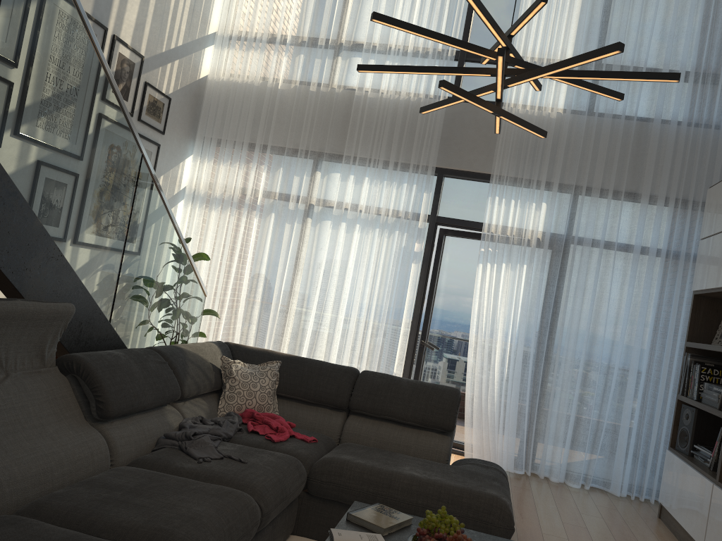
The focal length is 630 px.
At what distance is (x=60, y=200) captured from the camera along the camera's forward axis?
8.95ft

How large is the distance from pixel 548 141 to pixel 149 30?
341 cm

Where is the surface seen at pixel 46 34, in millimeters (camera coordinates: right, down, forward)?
(-1252, -943, 2493)

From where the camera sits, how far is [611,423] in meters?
5.13

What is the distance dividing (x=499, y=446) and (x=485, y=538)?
257 centimetres

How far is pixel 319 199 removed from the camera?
5650mm

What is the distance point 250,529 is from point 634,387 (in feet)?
12.3

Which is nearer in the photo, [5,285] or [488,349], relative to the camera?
[5,285]

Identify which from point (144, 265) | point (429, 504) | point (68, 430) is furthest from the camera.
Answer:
point (144, 265)

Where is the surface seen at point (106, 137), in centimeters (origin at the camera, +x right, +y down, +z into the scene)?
(-120, -63, 295)

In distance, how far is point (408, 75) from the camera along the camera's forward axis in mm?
5594

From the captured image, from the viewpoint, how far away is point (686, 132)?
16.9 ft

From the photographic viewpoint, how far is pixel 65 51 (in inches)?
103

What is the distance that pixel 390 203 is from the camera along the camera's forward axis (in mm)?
5536

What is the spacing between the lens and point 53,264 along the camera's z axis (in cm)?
269

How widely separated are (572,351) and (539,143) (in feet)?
5.79

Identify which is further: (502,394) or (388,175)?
(388,175)

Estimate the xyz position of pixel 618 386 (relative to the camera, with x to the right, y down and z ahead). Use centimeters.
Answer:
(212, 95, 515)

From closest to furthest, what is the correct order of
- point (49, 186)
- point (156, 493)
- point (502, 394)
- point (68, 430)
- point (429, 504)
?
1. point (156, 493)
2. point (68, 430)
3. point (49, 186)
4. point (429, 504)
5. point (502, 394)

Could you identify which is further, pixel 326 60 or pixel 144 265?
pixel 326 60

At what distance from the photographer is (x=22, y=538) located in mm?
1719

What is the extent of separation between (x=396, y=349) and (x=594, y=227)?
1.95 meters

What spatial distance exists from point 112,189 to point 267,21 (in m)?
3.40
